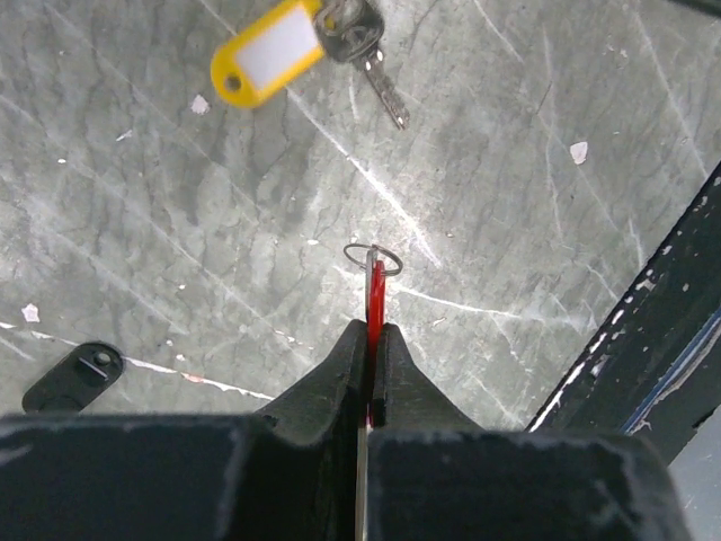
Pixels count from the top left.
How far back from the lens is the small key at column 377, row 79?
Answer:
Approx. 18.8 cm.
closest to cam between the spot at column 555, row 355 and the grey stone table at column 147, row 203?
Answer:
The grey stone table at column 147, row 203.
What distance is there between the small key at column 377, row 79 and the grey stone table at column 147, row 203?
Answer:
Approx. 10.2 cm.
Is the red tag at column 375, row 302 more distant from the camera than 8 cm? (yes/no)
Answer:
Yes.
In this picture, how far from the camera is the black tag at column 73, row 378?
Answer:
Approx. 22.0 cm.
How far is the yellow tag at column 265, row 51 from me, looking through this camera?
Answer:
Approx. 17.9 cm.
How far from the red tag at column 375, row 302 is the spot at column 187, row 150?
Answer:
Approx. 10.8 cm.
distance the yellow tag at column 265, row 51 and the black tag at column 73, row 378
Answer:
Approx. 16.0 cm.
